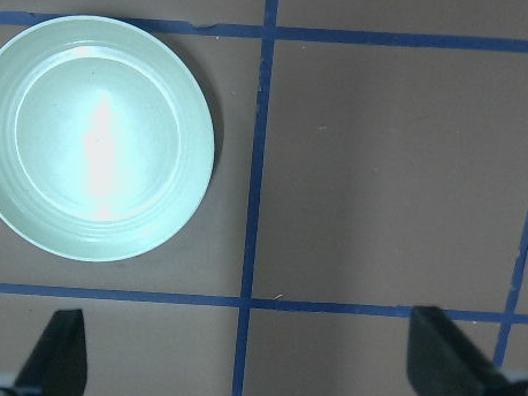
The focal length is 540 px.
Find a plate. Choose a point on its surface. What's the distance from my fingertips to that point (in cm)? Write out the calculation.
Where the fingertips would meet: at (245, 319), depth: about 15.9 cm
Plate: at (91, 129), depth: about 44.8 cm
Forward = object depth - fingertip depth = 44.8 - 15.9 = 28.9 cm
Right of the fingertips: about -10.8 cm
Down from the fingertips: about -8.8 cm
Total distance = sqrt(forward^2 + right^2 + down^2) = sqrt(28.9^2 + (-10.8)^2 + (-8.8)^2) = 32.1 cm
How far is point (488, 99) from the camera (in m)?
0.437
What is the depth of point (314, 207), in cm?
46.7
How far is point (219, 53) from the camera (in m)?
0.433
